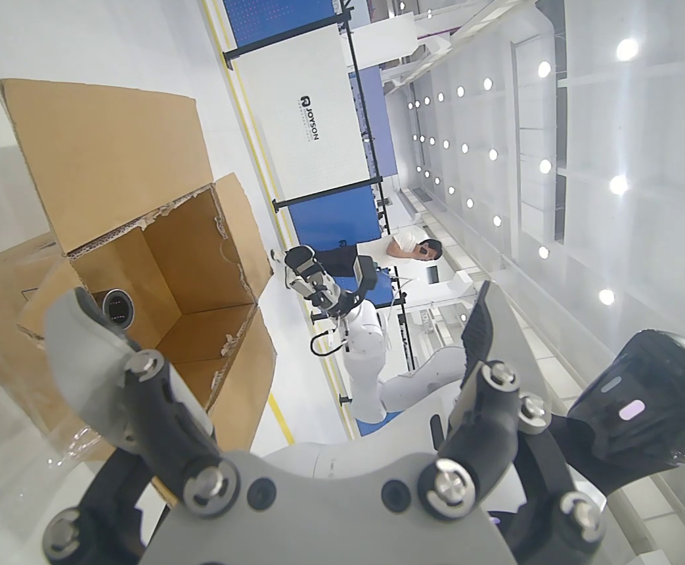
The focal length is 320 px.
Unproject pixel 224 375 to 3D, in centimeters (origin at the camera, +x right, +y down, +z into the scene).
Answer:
(-16.0, 12.6, 42.1)

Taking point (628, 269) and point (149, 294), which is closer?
point (149, 294)

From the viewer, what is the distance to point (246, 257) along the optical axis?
0.57 meters

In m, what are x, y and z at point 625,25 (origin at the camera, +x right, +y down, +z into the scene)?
(3.698, -3.334, 3.702)

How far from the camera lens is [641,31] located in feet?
11.68

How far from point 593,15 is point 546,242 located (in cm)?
369.5

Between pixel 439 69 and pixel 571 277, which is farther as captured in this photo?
pixel 439 69

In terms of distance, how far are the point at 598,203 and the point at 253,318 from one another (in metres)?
6.30

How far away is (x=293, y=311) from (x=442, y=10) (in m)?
6.48

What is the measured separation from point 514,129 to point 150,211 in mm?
7422

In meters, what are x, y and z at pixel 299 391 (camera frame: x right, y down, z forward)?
(-0.416, 1.040, 3.022)

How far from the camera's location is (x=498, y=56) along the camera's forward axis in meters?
5.92

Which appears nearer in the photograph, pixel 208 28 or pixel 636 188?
pixel 208 28

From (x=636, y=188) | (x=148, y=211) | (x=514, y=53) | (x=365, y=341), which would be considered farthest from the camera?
(x=514, y=53)

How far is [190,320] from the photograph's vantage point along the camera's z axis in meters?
0.56

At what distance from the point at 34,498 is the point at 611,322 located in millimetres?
6972

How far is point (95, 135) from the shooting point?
0.24 m

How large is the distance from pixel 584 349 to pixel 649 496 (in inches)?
95.26

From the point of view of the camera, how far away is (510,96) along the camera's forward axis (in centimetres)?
589.3

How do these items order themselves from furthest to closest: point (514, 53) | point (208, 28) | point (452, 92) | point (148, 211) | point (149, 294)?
point (452, 92)
point (514, 53)
point (208, 28)
point (149, 294)
point (148, 211)

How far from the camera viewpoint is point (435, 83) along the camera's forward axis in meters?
7.75

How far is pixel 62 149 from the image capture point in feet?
0.70

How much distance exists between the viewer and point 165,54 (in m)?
1.78
